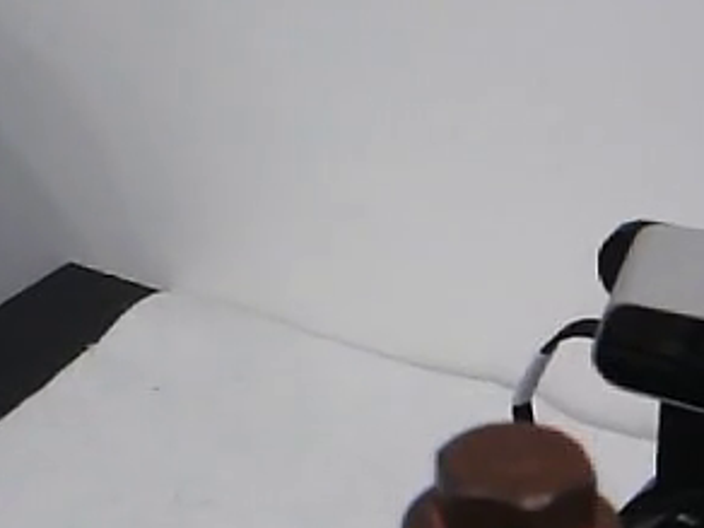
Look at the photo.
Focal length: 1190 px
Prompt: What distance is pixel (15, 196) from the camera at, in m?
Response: about 0.855 m

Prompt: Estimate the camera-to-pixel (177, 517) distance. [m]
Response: about 0.635 m

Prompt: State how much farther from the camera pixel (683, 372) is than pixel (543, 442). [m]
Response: about 0.094 m

